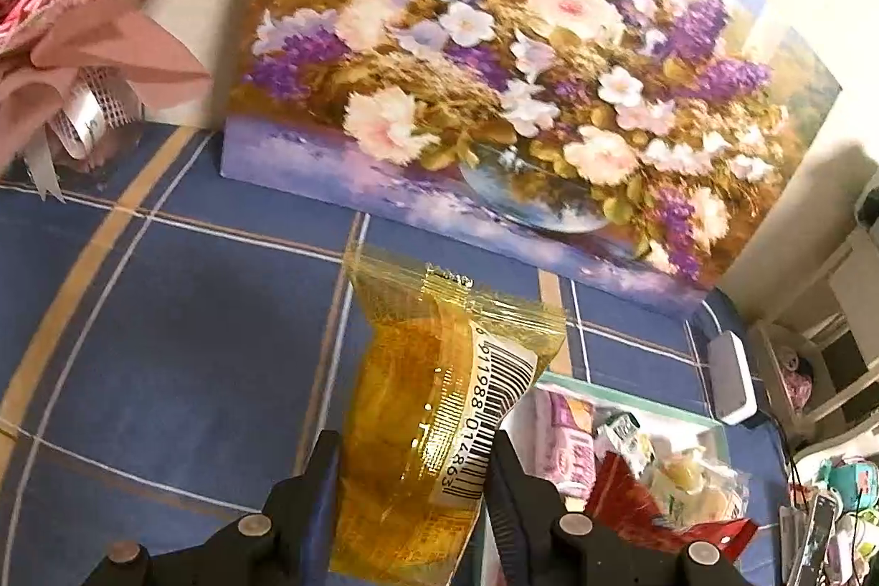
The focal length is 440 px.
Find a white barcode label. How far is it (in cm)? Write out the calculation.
Location: (500, 363)
Endpoints: (466, 507), (505, 339)
Apparent size = √((505 − 466)² + (507 − 339)²) = 172 px
True size ≈ 4.4 cm
Distance from the camera = focal length × true size / apparent size = 440 × 4.4 / 172 = 11.3 cm
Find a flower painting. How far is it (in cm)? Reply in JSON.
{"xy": [484, 49], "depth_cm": 30.9}
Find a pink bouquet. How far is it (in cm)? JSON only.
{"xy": [74, 68], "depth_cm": 18.1}
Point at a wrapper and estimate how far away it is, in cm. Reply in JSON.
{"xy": [452, 356], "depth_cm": 10.4}
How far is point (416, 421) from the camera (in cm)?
9.7
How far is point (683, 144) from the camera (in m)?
0.346
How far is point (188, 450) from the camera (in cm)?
25.8
